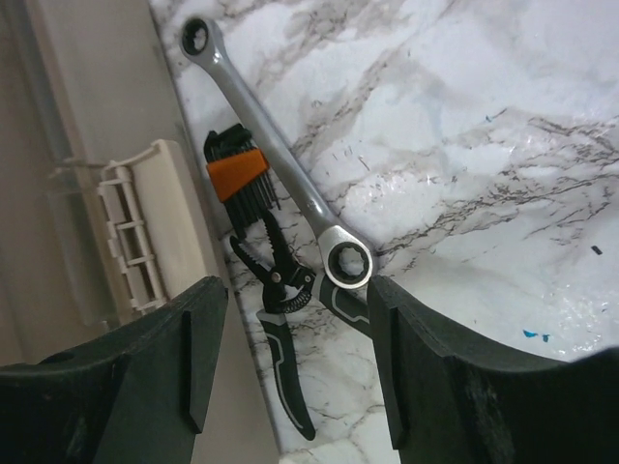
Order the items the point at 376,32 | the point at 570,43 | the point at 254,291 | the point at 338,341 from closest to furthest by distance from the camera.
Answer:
the point at 570,43 < the point at 376,32 < the point at 338,341 < the point at 254,291

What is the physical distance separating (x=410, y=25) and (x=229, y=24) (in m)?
0.13

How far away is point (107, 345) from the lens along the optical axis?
0.266ft

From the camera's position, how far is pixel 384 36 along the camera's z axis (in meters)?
0.23

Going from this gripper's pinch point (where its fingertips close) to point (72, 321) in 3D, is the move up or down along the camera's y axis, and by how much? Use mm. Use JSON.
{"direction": "down", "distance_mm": 23}

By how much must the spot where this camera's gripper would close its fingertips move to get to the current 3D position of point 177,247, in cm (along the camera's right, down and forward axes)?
(-6.6, -1.2, 5.3)

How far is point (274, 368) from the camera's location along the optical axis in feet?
0.95

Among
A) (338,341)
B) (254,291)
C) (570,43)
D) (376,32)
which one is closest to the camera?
(570,43)

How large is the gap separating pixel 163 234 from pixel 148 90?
0.12 meters

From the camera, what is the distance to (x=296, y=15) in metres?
0.25

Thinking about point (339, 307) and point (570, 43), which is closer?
point (570, 43)

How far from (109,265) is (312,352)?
0.504ft

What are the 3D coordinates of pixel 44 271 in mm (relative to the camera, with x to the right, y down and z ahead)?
(-128, 18, 180)

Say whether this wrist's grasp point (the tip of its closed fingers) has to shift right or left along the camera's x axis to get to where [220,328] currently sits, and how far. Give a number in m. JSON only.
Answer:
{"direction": "left", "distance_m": 0.027}

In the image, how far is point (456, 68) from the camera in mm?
214

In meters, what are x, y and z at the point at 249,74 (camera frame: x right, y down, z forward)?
(-0.046, -0.115, 0.273)

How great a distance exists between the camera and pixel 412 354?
8.4 centimetres

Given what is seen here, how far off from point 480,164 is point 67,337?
23.5cm

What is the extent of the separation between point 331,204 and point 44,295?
0.556 ft

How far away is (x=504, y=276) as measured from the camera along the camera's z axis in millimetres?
219

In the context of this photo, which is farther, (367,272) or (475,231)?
(367,272)

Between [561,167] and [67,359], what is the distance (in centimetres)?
22.8

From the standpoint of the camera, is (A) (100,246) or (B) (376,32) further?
(B) (376,32)

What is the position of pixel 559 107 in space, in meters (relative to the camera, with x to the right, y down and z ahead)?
(0.129, -0.066, 0.196)

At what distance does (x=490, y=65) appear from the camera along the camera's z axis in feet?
0.68

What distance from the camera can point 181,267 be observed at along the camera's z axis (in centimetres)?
20.3

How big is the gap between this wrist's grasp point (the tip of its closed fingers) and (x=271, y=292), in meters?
0.14
